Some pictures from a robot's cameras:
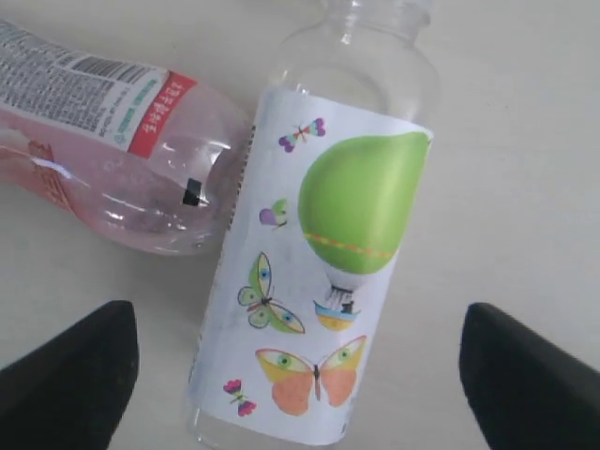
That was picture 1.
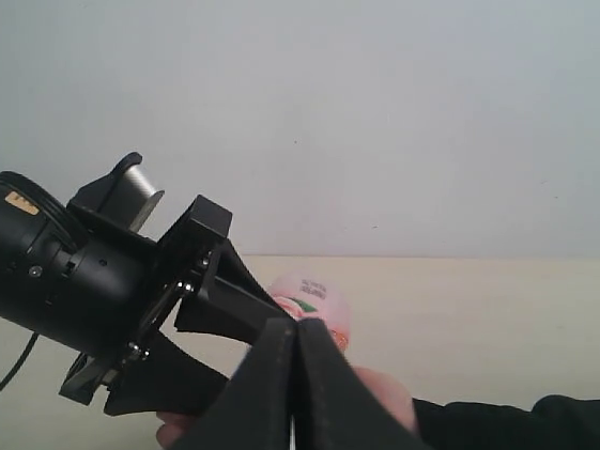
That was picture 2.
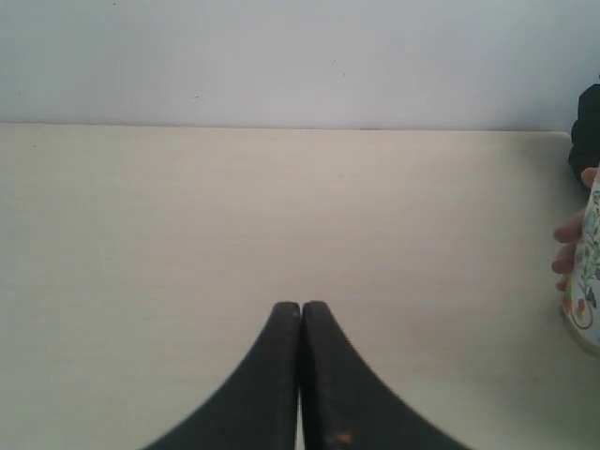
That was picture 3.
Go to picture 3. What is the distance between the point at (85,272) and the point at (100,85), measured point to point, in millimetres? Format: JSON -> {"estimate_mm": 345}
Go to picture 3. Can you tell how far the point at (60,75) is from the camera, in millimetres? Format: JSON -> {"estimate_mm": 644}
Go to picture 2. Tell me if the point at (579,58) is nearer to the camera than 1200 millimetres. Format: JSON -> {"estimate": true}
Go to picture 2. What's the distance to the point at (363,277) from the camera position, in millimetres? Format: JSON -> {"estimate_mm": 667}
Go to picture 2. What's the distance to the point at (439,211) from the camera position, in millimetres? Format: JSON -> {"estimate_mm": 662}
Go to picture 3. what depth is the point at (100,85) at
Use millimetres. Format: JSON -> {"estimate_mm": 654}
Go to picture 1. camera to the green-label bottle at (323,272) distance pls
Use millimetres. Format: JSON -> {"estimate_mm": 150}
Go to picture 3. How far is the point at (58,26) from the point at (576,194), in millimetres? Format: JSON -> {"estimate_mm": 680}
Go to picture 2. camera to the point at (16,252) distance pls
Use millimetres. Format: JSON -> {"estimate_mm": 237}
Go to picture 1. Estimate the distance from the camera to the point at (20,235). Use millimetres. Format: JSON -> {"estimate_mm": 228}
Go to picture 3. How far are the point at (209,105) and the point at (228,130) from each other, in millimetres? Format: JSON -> {"estimate_mm": 45}
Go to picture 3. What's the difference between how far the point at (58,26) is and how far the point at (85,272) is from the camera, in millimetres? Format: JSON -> {"estimate_mm": 195}
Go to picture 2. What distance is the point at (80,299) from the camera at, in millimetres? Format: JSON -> {"estimate_mm": 250}
